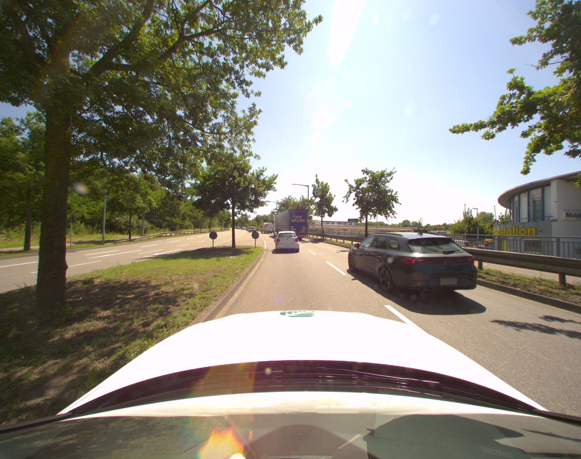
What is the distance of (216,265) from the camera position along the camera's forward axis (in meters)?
8.87

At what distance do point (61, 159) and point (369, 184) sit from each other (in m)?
17.5

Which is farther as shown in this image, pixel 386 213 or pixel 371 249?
pixel 386 213

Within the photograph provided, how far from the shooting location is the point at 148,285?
5618 mm

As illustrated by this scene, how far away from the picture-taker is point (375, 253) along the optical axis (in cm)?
584

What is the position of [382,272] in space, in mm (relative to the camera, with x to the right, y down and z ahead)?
(2216, 1106, 5484)

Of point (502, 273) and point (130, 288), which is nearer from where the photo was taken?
point (130, 288)

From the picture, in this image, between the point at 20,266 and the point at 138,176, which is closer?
the point at 138,176

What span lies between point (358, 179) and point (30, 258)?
22.6m

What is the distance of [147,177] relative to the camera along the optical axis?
548 cm

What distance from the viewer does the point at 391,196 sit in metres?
14.7

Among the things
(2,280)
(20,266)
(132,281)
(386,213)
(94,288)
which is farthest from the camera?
(386,213)

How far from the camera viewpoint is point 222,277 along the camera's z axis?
6.37 meters

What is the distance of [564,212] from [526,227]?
6.97 ft

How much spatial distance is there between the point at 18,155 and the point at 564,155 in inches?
467

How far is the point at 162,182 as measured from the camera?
6.38 meters

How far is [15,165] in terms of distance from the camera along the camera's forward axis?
542 inches

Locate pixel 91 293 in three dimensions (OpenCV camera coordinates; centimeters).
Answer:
(-456, 144, 488)

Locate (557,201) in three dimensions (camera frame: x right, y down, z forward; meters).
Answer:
(18.05, -1.79, 14.93)

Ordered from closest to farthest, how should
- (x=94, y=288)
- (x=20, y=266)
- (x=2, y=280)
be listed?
(x=94, y=288) → (x=2, y=280) → (x=20, y=266)

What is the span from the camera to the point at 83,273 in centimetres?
793

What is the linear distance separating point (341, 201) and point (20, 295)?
16.8 metres

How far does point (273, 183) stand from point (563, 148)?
1331 centimetres
